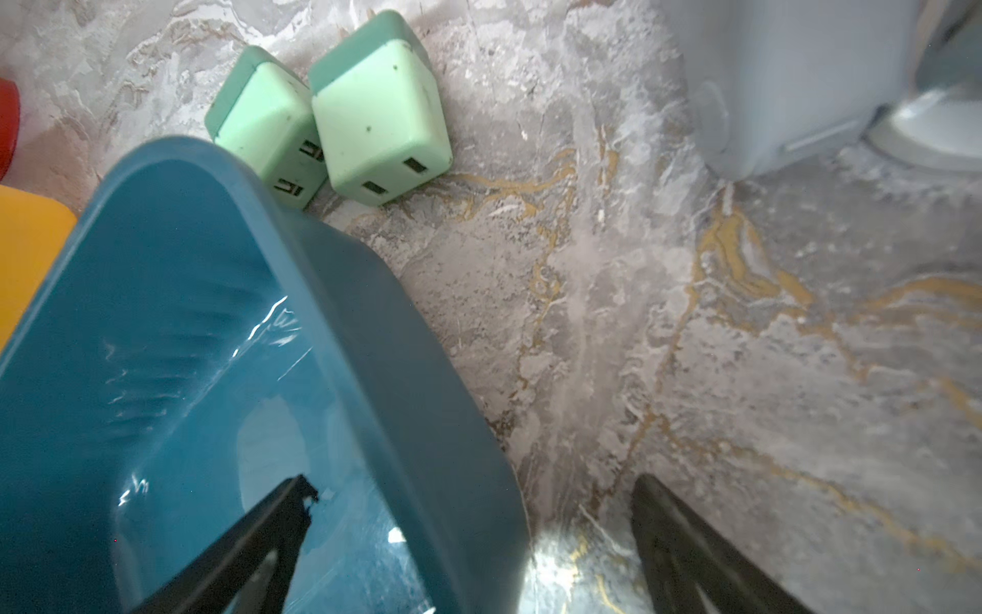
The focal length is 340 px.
What three-part shift, in the hand's frame, reaches the dark blue plastic storage bin at (211,266) (cm)? -> left: 10.1 cm, up: 4.1 cm and forward: 5.9 cm
